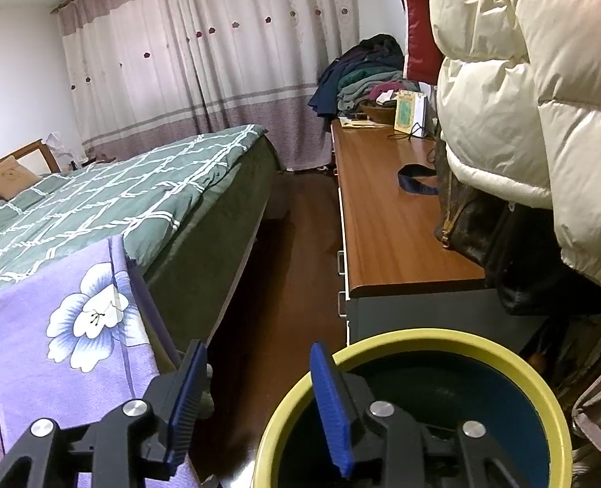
| proximity winner the yellow-rimmed blue bin located at <414, 341> vs the bed located at <106, 213> | The yellow-rimmed blue bin. |
| distant one of the spot at pixel <284, 127>, the wooden desk located at <388, 223> | The spot at pixel <284, 127>. |
| camera range to the spot at pixel <235, 111> | 260.3 cm. |
| the spot at pixel <228, 30> distance from viewpoint | 226.2 cm. |
| deeper of the spot at pixel <265, 391> and the spot at pixel <218, 8> | The spot at pixel <218, 8>. |
| dist the bed located at <106, 213> to the wooden desk located at <388, 223> | 98.7 cm. |
| depth reading for the spot at pixel <238, 340> | 123.1 cm. |
